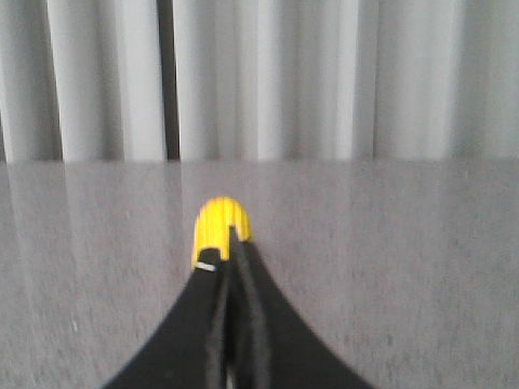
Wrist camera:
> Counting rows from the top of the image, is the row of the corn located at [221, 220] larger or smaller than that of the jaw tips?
Smaller.
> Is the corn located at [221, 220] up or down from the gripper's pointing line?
Down.
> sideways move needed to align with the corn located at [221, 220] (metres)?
0.005 meters left.
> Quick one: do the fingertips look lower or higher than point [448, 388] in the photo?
Higher.
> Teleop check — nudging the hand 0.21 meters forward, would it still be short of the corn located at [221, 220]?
Yes.
